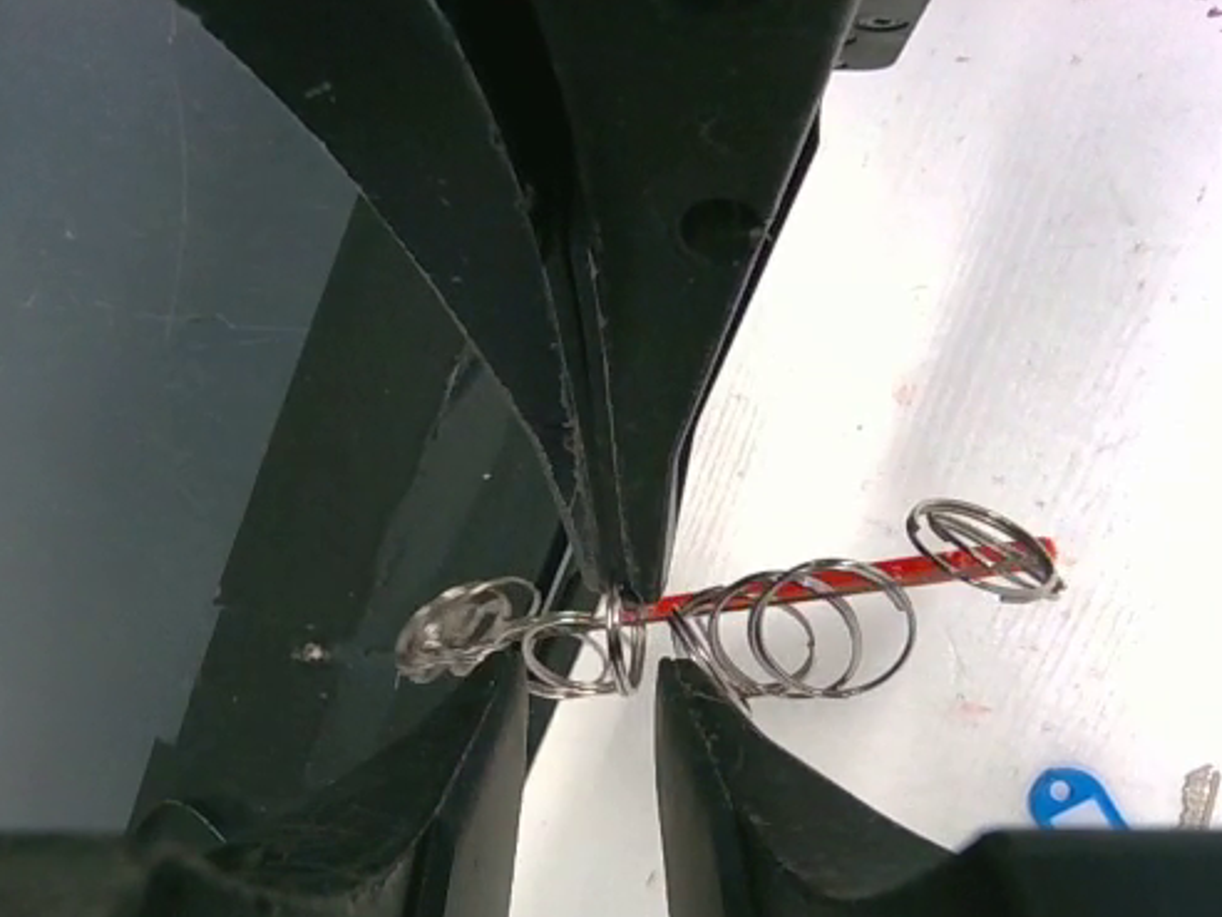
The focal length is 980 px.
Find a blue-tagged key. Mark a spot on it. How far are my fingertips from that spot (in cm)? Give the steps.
Where the fingertips would meet: pixel (589, 681), depth ~ 14.9 cm
Blue-tagged key: pixel (1069, 796), depth ~ 29.1 cm
Ahead = object depth - fingertip depth = 29.1 - 14.9 = 14.2 cm
Right of the fingertips ~ 14.1 cm
Down from the fingertips ~ 5.2 cm
Distance = sqrt(ahead**2 + right**2 + down**2) = sqrt(14.2**2 + 14.1**2 + 5.2**2) = 20.7 cm
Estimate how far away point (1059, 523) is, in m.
0.29
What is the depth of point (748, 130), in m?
0.08
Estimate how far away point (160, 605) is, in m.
0.42
